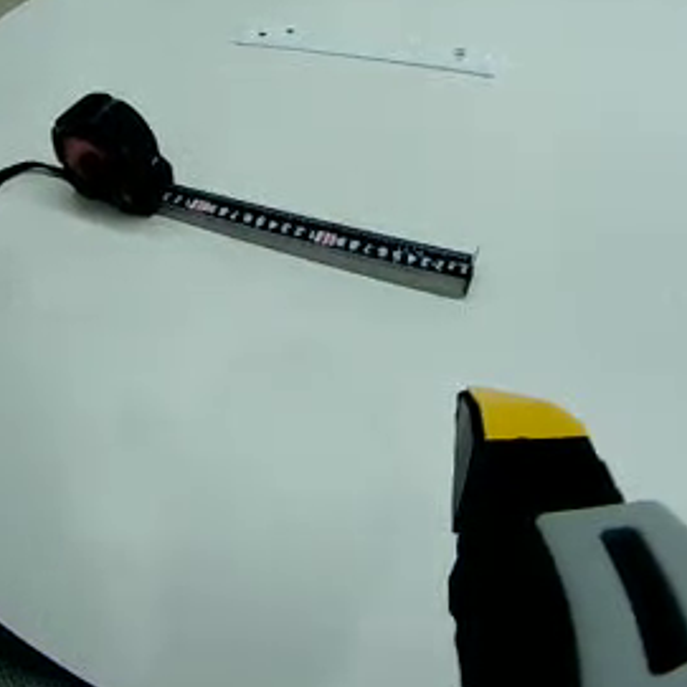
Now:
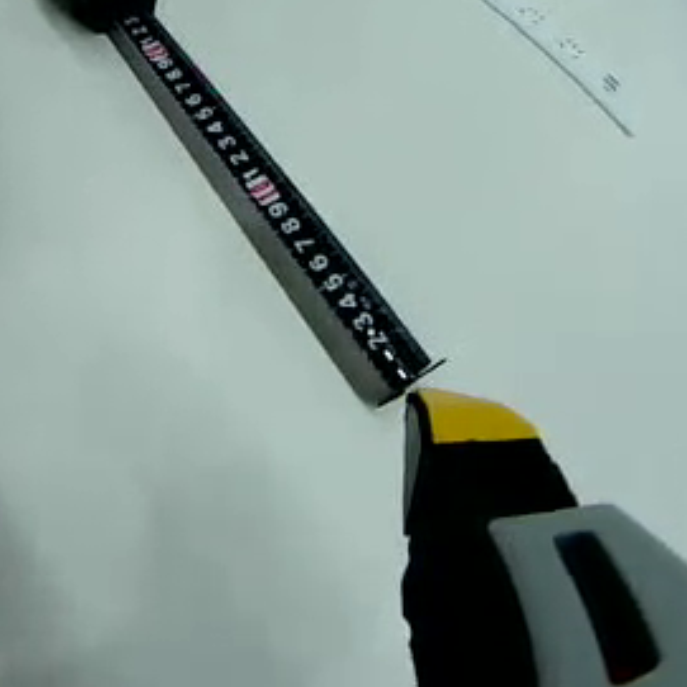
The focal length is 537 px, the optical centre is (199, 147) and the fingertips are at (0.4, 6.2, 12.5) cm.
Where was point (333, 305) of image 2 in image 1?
[406, 265]
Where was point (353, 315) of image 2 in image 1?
[419, 262]
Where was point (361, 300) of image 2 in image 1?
[416, 253]
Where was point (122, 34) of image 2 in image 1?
[169, 206]
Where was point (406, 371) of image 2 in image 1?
[465, 266]
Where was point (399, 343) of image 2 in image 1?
[452, 258]
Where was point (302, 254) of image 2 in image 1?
[372, 253]
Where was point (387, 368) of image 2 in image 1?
[455, 272]
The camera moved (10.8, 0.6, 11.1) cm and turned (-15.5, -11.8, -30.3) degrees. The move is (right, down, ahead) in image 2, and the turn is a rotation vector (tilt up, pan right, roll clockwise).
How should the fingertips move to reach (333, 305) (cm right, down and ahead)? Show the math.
Same point in image 1: (406, 265)
Lens distortion: noticeable, but triangulation still works here
With the camera's turn undone = (406, 265) rotated by (15.5, 11.8, 30.3) degrees = (469, 249)
Disparity in x = 469 - 333 = 136 px
Pixels from centre = 469 - 199 = 270 px
Depth = (focal length * move right - pixels from centre * move ahead) / disparity = (537 * 10.8 - 270 * 11.1) / 136 = (5799.6 - 2997) / 136 = 2802.6 / 136 = 20.6 cm
Right of the camera ≈ 5.4 cm
Down from the camera ≈ 6.4 cm
Offset = (right, down, depth) - fingertips = (5.4, 6.4, 20.6) - (0.4, 6.2, 12.5) = (5.0, 0.2, 8.1) cm
Between the fingers? no
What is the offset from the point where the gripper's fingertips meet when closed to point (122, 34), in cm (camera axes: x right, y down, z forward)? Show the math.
Same point in image 1: (169, 206)
Lens distortion: small
With the camera's turn undone = (169, 206) rotated by (15.5, 11.8, 30.3) degrees = (288, 72)
Disparity in x = 288 - 122 = 166 px
Pixels from centre = 288 - 199 = 89 px
Depth = (focal length * move right - pixels from centre * move ahead) / disparity = (537 * 10.8 - 89 * 11.1) / 166 = (5799.6 - 987.9) / 166 = 4811.7 / 166 = 29.0 cm
Right of the camera ≈ -4.2 cm
Down from the camera ≈ -6.3 cm
Offset = (right, down, depth) - fingertips = (-4.2, -6.3, 29.0) - (0.4, 6.2, 12.5) = (-4.6, -12.5, 16.5) cm
Between the fingers? no
